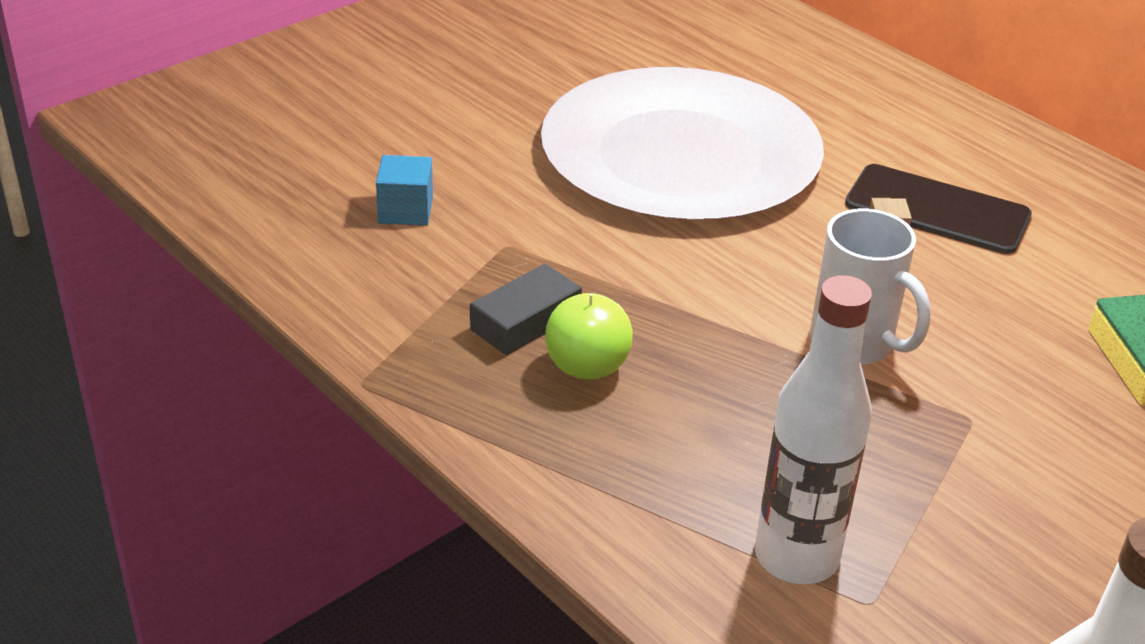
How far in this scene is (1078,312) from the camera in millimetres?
1286

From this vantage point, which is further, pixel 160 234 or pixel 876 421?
pixel 160 234

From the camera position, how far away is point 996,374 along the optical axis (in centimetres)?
122.0

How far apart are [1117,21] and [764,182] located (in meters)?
0.364

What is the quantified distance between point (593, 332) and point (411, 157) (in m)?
0.298

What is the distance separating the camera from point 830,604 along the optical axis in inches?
40.43

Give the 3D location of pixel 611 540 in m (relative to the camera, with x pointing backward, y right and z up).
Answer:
(-1.065, 0.027, -0.153)

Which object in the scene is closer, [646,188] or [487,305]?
[487,305]

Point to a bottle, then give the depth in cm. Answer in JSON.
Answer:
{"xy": [818, 444], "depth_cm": 95.7}

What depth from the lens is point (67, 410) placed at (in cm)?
249.2

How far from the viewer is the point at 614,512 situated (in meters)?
1.086

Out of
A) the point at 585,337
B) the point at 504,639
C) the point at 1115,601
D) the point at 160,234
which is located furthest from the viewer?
the point at 504,639

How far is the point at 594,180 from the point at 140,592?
0.902m

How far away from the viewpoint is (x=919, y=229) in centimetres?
137.3

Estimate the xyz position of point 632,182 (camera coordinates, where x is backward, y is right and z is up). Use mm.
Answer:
(-1410, 56, 130)

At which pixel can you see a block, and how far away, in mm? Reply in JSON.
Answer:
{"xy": [521, 309], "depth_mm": 1216}

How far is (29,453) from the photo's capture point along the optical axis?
2.412 m

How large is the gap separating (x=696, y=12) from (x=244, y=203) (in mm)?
586

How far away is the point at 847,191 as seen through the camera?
141.7cm
